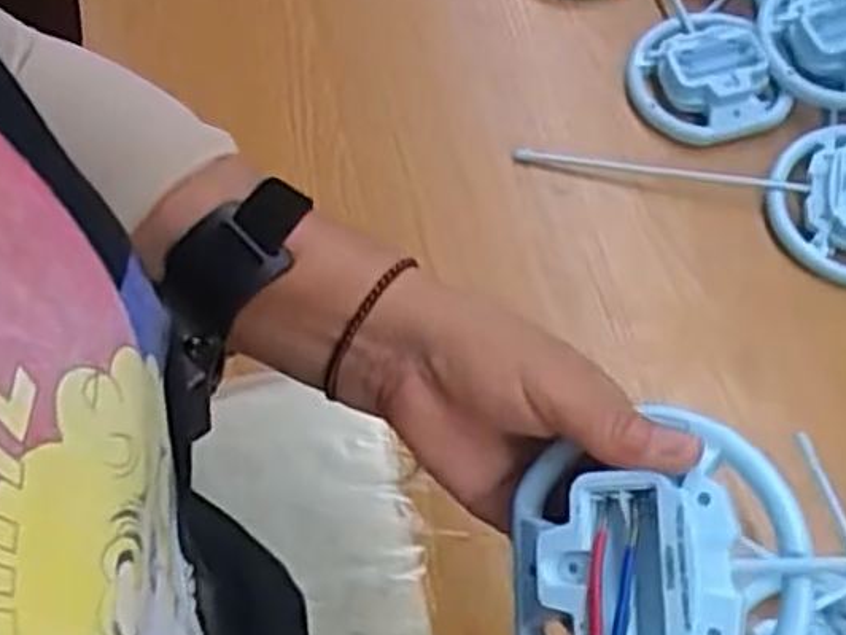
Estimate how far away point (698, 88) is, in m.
0.66
